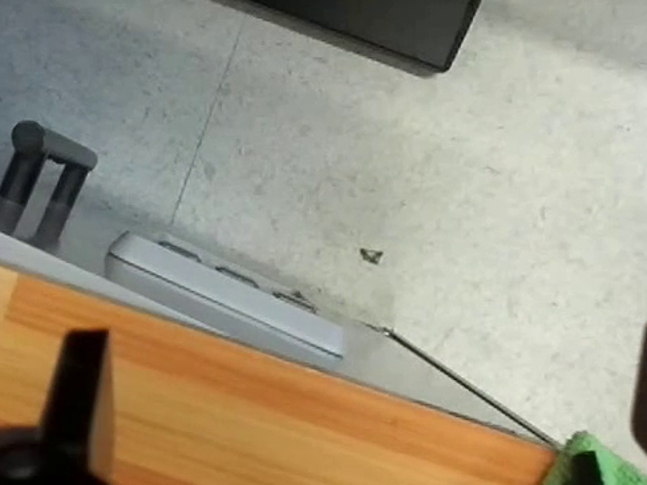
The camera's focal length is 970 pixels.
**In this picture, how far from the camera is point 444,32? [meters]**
0.869 m

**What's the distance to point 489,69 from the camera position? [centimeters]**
90.8 cm

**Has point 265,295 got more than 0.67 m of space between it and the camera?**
no

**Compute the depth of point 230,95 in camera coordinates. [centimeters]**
88.8 cm

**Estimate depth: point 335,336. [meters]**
0.429 m

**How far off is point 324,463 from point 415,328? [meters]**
0.610 m

